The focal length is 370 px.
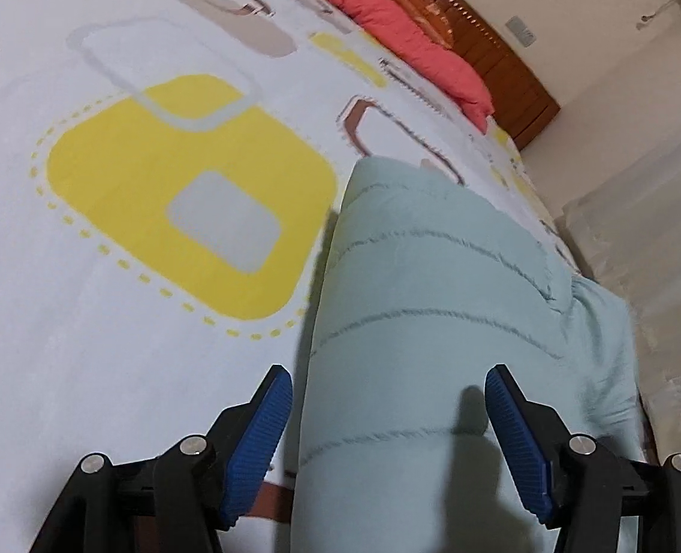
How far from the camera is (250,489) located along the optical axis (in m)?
0.077

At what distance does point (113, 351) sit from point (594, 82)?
2199 millimetres

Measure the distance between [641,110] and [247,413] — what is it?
5.708ft

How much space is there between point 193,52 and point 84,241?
250 millimetres

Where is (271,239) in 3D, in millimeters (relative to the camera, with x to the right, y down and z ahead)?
(-45, -24, 237)

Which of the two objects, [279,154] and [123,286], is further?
[279,154]

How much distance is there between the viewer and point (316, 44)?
57.1 cm

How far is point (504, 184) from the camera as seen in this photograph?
36.92 inches

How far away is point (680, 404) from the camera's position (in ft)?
1.549

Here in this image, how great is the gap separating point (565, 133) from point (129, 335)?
6.187 ft

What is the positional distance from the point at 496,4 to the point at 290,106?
1.687 m

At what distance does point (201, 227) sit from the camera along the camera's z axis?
201 mm

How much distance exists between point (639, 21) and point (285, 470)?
2.351 metres

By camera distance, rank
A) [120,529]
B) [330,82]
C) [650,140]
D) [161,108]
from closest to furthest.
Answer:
[120,529] → [161,108] → [330,82] → [650,140]

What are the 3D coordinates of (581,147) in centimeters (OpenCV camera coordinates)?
(102.8, -57.6, 128.7)

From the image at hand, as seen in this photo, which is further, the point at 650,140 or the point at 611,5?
the point at 611,5

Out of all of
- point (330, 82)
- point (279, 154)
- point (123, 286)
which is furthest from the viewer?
point (330, 82)

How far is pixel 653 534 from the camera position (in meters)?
0.042

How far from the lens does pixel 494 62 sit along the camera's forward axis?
147.5cm

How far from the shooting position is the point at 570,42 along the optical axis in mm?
1338

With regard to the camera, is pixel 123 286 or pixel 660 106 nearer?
pixel 123 286

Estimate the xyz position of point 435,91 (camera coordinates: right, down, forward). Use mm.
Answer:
(301, -622, 1100)

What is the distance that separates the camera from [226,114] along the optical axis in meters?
0.274
